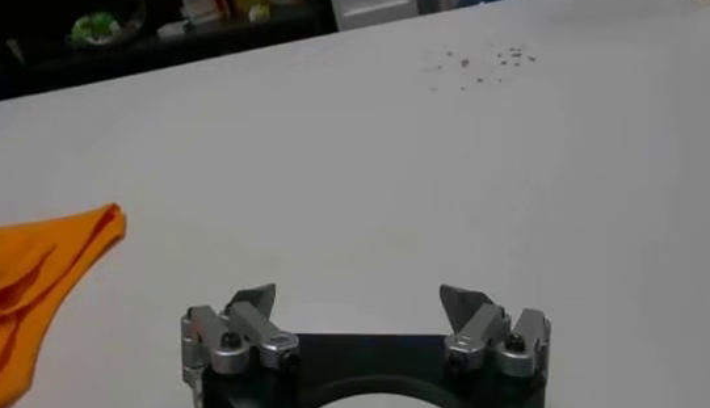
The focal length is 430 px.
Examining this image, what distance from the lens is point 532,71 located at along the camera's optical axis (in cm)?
44.9

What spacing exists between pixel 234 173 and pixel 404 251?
0.675 ft

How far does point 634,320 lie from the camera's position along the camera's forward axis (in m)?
0.25

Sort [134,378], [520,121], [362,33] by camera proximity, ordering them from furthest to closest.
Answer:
[362,33] → [520,121] → [134,378]

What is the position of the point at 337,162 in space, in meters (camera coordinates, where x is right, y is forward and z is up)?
(-0.017, 0.411, 0.040)

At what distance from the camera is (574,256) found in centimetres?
28.9

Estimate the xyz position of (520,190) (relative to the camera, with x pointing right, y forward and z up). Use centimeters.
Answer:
(12.8, 33.9, 1.0)

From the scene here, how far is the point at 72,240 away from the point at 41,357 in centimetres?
12.2

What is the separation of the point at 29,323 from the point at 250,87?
1.171ft

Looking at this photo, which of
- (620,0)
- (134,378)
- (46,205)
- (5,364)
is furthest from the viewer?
(620,0)

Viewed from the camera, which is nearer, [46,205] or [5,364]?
[5,364]

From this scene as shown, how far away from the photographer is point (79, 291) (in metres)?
0.36

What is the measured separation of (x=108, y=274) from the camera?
14.50 inches

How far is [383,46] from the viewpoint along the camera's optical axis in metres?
0.56

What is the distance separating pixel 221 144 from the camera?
47.6 centimetres

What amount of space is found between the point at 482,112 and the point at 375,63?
17.3 cm

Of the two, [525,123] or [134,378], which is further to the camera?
[525,123]

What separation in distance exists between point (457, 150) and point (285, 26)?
1.47 meters

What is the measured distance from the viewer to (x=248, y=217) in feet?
1.25

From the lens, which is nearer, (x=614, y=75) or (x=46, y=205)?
(x=614, y=75)

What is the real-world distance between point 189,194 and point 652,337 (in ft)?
1.27

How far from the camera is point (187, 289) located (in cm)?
33.9

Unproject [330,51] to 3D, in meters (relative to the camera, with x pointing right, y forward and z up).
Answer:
(-0.035, 0.585, 0.210)
